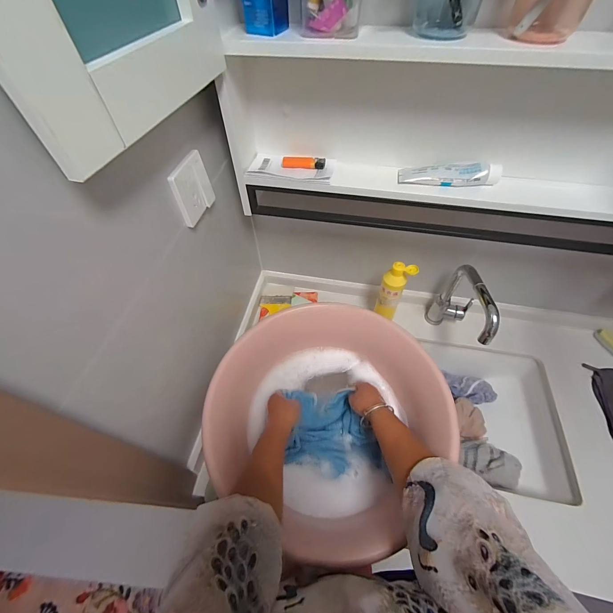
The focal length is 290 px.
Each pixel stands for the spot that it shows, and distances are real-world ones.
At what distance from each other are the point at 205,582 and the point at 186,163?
51.1 centimetres

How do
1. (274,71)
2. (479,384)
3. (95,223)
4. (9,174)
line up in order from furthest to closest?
(479,384) → (274,71) → (95,223) → (9,174)

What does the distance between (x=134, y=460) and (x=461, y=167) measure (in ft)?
2.334

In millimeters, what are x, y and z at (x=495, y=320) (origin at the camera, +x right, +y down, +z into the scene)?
(361, 26, 561)

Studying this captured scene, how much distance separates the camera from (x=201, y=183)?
1.553 ft

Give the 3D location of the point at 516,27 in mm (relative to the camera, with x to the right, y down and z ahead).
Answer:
(257, -342, 360)

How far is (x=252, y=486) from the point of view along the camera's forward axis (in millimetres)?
417

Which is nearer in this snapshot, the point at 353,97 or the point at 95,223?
the point at 95,223

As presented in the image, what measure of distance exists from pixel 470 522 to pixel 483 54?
572 mm

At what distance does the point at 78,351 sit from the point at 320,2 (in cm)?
51.4

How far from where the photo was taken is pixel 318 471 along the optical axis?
0.564 metres

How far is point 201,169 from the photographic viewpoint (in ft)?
1.537

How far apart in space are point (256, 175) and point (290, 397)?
447 mm

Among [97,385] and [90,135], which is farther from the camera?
[97,385]

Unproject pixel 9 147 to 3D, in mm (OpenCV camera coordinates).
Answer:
(-243, -129, 240)

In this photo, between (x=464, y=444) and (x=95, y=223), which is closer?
(x=95, y=223)

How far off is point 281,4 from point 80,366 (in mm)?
524

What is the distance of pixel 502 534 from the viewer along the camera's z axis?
0.310 metres

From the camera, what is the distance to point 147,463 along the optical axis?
0.474 metres

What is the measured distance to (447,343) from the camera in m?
0.797

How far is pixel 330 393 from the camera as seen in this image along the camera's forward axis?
0.662m

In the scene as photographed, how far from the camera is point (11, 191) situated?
247 millimetres

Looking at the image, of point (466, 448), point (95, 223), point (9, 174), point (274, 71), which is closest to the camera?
point (9, 174)
